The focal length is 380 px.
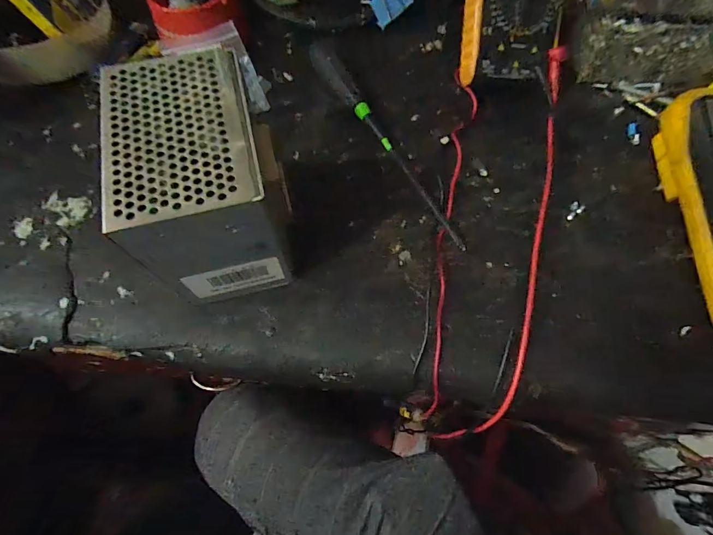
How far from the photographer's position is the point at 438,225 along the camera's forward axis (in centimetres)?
29.4

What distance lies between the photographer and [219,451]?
0.365 m

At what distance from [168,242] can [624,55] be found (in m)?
0.397

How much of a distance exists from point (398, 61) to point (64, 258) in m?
0.339

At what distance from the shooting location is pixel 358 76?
1.204ft

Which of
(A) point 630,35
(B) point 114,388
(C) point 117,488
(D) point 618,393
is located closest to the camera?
(D) point 618,393

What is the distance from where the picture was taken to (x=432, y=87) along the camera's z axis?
36.3cm

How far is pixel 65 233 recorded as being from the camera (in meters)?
0.296

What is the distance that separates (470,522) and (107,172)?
0.396 m

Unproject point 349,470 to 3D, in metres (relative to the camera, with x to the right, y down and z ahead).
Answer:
(-0.007, 0.187, 0.352)

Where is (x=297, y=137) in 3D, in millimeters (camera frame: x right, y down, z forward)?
(-52, -114, 338)

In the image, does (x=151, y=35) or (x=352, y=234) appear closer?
(x=352, y=234)

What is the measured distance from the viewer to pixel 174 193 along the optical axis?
18.3 cm

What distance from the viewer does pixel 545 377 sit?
26.0 centimetres

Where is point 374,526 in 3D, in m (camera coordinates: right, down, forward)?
(0.016, 0.231, 0.341)

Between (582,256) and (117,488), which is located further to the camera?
(117,488)

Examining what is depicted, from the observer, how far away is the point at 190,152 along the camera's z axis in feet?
0.632

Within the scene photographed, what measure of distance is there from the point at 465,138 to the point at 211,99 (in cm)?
21.6

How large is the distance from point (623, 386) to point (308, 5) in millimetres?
455

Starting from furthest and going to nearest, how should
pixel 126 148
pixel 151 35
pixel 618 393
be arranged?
pixel 151 35 > pixel 618 393 > pixel 126 148

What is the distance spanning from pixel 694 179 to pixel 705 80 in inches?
5.96

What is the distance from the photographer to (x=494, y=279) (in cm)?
27.9

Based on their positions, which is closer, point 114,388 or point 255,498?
point 255,498
